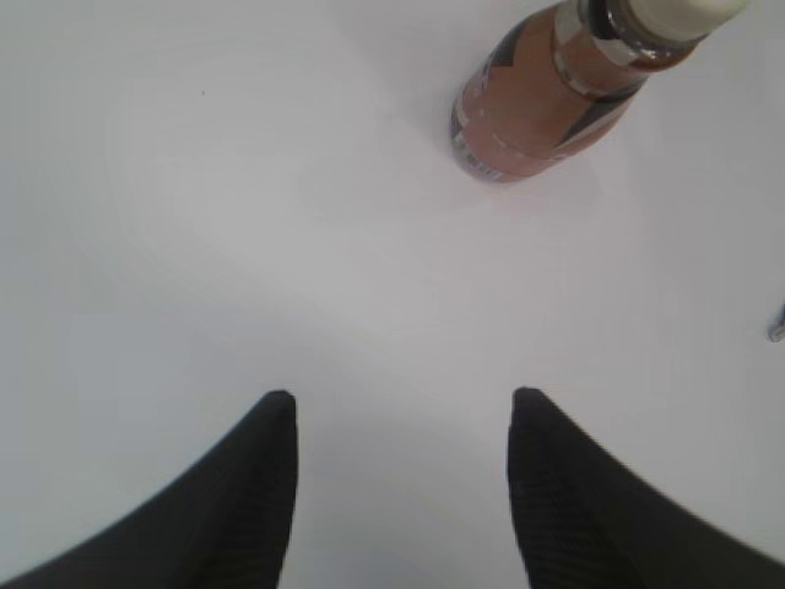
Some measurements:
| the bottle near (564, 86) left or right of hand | Right |
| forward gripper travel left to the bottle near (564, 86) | 115mm |
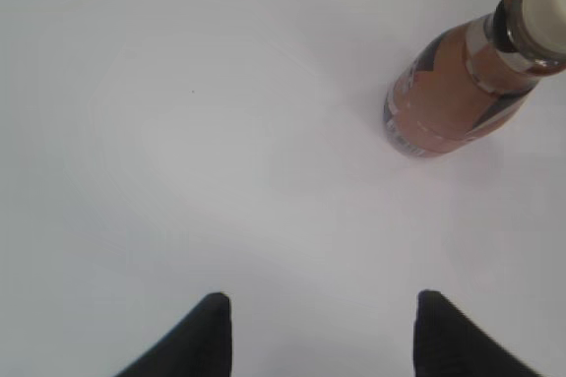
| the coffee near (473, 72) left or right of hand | Right |
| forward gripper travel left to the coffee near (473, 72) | 114mm |
